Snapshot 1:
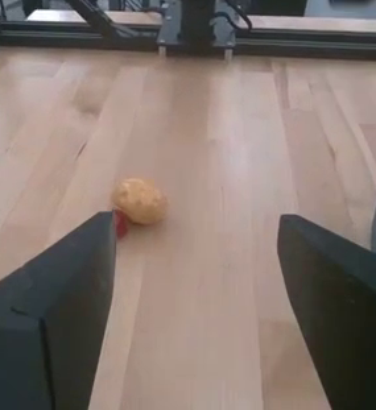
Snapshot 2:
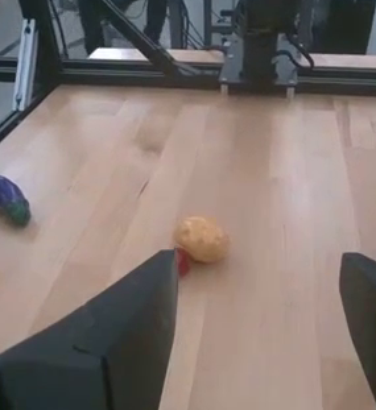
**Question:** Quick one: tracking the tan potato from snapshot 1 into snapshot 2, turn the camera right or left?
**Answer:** right

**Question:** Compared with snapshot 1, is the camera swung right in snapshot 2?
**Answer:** no

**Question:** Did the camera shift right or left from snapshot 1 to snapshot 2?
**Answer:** left

